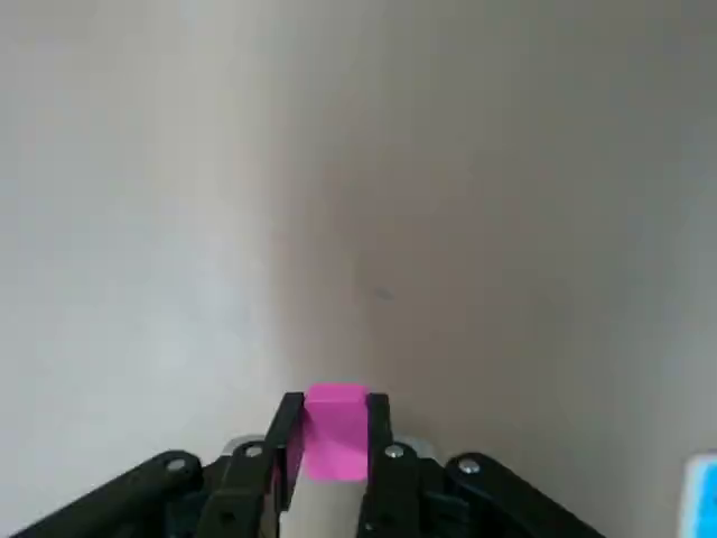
Guess how far point [105, 467] is from the lens. 23.7 centimetres.
Along the viewing direction, how far away is point [398, 387]? 22.2 centimetres.
Of the two, point [674, 132] and point [564, 519], which one is farther back? Point [674, 132].
So how far away from us is point [361, 521] in this picture? 7.7 centimetres.
what depth is point [87, 252] at 21.2 centimetres.
What distance is point [344, 142] from the camera at? 19.9 centimetres.
